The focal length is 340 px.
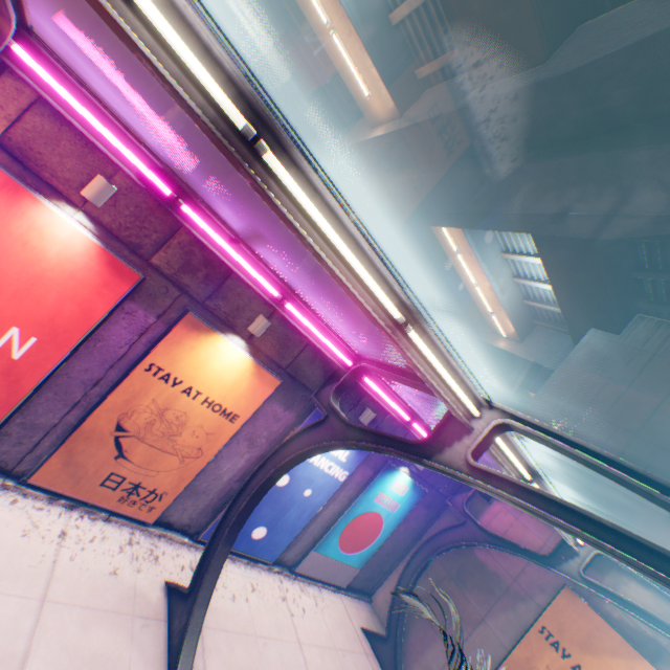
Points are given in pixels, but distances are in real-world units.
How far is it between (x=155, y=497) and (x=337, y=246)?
7.39 metres

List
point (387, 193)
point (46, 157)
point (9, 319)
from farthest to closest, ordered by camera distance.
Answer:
point (387, 193), point (9, 319), point (46, 157)

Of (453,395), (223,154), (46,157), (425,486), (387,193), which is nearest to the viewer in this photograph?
(223,154)

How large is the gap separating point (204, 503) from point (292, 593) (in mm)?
4157

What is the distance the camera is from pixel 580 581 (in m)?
8.47

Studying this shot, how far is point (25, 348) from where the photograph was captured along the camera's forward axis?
559cm

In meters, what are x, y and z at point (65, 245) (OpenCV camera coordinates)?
(-4.33, -1.44, 5.38)

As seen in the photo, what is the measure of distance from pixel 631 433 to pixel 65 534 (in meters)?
15.4

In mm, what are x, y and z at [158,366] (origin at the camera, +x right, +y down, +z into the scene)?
(-3474, 629, 6598)

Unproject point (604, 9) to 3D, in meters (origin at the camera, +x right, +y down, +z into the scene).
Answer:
(5.88, -7.09, 7.31)

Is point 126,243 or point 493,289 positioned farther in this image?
point 493,289

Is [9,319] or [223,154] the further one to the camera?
[9,319]

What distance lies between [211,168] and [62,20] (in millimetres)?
2518

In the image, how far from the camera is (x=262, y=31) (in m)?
22.5

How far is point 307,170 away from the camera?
2760 mm

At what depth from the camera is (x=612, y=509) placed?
10.0 metres

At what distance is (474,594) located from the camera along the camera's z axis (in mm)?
10844

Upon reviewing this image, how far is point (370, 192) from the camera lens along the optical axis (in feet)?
49.0

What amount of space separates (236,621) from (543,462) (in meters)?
10.8

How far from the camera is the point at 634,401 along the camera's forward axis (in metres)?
11.3

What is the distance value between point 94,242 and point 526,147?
32.2 ft

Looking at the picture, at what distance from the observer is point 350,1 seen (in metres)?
10.2

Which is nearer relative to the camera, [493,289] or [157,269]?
[157,269]
